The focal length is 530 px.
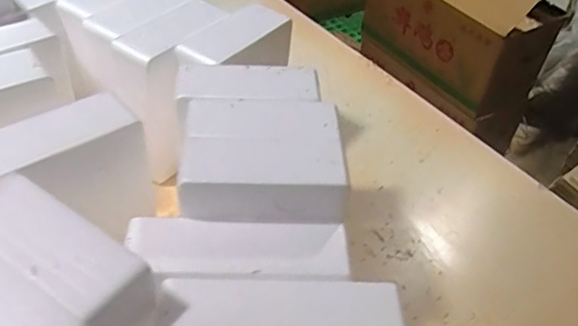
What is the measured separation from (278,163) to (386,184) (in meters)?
0.398

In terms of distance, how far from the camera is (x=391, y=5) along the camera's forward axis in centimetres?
192.2

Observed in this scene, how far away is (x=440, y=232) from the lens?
856 millimetres

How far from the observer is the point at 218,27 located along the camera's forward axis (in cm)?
76.9

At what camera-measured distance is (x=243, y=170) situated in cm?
56.2

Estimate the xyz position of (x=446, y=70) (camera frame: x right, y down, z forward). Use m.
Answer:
(0.552, -0.325, 1.849)

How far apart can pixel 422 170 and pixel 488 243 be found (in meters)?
0.180

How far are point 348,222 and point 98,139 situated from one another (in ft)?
1.353

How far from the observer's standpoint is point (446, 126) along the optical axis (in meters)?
1.042

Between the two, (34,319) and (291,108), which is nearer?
(34,319)

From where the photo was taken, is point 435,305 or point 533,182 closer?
point 435,305

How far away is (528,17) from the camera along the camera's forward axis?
1611mm

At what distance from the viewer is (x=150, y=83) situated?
71.3 centimetres

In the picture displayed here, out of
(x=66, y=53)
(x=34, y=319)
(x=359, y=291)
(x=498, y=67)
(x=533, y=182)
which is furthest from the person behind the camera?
(x=498, y=67)

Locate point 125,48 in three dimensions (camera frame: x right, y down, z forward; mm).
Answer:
(-221, -154, 717)

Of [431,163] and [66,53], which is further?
[431,163]

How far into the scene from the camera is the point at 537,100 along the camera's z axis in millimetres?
2380

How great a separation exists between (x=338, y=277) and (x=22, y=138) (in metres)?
0.385

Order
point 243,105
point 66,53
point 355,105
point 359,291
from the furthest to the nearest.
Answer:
point 355,105, point 66,53, point 243,105, point 359,291

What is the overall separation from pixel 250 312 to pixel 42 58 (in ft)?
1.430

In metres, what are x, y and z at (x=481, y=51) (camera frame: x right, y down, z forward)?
(0.619, -0.361, 1.702)

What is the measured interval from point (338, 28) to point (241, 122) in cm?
203.2

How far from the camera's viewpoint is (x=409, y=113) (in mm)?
1072
